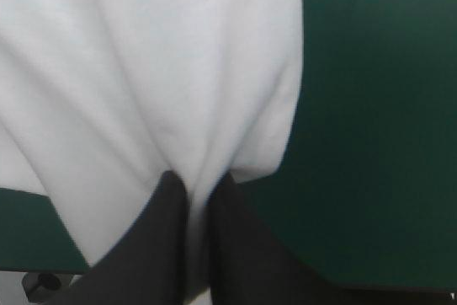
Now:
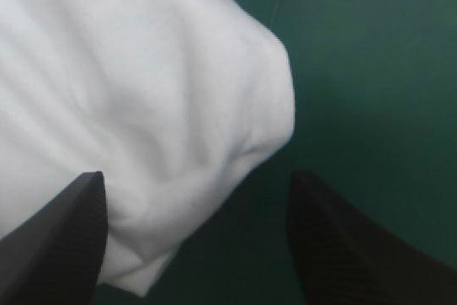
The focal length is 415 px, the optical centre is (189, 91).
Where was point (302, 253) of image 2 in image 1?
on the gripper
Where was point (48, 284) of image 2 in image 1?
on the gripper
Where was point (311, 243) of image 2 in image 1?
on the gripper
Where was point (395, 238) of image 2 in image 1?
on the gripper
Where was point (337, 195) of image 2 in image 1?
on the gripper
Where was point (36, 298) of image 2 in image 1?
on the gripper
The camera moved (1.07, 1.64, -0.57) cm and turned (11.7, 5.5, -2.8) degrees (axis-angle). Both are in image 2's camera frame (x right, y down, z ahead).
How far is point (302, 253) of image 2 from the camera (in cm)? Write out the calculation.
In image 1: it moves with the camera, so can't triangulate
Depth ≈ 10.8 cm
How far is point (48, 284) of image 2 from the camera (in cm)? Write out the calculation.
In image 1: it moves with the camera, so can't triangulate
Depth ≈ 7.9 cm
